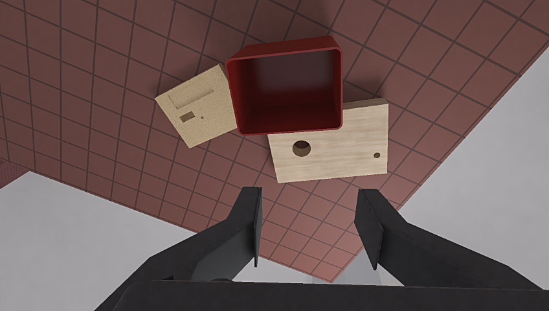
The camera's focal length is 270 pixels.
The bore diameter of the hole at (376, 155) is 0.01 m.
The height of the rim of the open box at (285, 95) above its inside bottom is 0.11 m.
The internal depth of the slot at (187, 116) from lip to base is 0.01 m.
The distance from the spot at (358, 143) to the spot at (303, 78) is 0.14 m.
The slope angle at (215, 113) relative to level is 0 deg.
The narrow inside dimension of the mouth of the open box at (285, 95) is 0.10 m.
